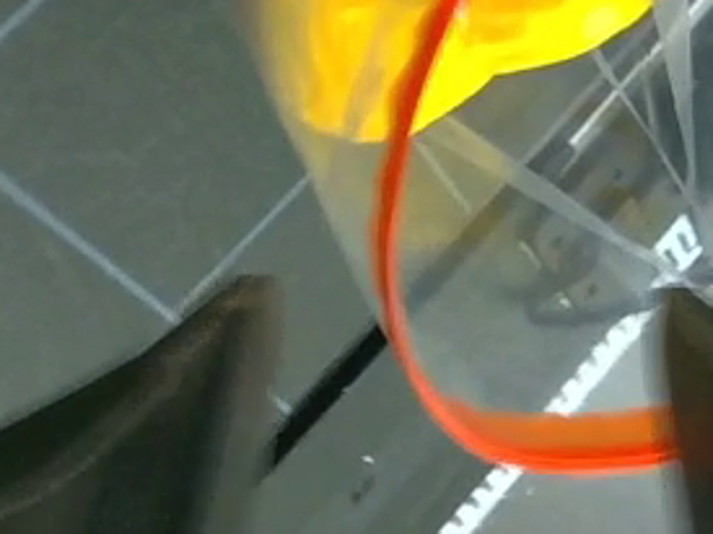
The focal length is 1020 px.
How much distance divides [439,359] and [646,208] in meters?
0.115

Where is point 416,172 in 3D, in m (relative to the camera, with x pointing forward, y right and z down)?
(0.384, 0.023, -0.036)

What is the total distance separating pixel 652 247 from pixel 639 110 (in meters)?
0.070

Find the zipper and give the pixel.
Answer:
(395, 195)

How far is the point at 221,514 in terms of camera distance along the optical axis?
0.117m

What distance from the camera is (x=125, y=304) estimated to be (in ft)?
1.126

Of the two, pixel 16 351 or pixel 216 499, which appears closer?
pixel 216 499

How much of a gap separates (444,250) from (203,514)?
30.7 centimetres

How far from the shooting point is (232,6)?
12.35 inches

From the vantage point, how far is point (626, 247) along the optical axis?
452 mm

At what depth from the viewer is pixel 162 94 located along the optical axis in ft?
1.036

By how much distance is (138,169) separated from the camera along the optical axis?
323 mm

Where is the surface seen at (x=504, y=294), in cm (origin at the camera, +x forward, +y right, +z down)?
(43.7, 6.4, 1.1)

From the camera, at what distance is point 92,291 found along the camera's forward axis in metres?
0.334

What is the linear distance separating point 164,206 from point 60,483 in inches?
10.30

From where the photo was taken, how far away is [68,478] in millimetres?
80

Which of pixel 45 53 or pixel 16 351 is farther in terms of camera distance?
pixel 16 351

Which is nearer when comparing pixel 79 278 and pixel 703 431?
pixel 703 431
